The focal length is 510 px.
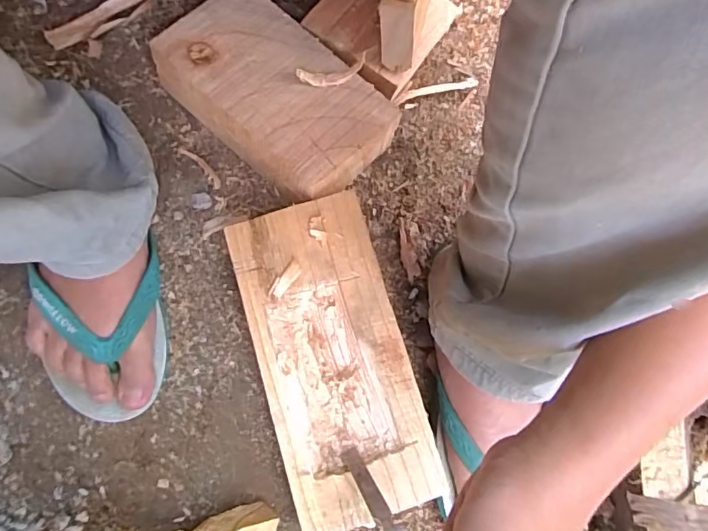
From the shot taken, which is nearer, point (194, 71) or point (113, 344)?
point (113, 344)

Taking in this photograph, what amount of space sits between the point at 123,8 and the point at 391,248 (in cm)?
35.9

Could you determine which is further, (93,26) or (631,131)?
(93,26)

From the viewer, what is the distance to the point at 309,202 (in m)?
0.441

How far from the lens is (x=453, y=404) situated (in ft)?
1.402

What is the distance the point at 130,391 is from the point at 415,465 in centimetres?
23.4

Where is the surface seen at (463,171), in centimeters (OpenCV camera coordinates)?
(11.2, -9.7, 53.9)

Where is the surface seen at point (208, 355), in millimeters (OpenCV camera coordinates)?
(-130, 80, 455)

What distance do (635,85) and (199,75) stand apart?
0.396 metres

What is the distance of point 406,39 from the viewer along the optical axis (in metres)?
0.458

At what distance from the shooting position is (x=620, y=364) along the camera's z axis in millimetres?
245

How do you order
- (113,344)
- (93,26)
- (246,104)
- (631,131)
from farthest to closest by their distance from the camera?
(93,26), (246,104), (113,344), (631,131)

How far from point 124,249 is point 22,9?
0.305m

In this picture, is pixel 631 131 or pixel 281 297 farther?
pixel 281 297

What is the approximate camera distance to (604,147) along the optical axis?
0.164 metres

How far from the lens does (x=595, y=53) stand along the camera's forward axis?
14.5 cm

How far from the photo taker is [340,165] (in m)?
0.450

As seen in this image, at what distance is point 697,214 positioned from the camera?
18.7 cm

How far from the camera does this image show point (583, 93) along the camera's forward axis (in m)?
0.157

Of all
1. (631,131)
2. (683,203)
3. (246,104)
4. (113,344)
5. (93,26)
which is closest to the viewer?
(631,131)

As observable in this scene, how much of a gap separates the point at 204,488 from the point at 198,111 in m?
0.341

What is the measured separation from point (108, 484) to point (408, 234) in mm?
343

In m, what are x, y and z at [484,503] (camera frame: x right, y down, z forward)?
(0.057, 0.104, 0.225)
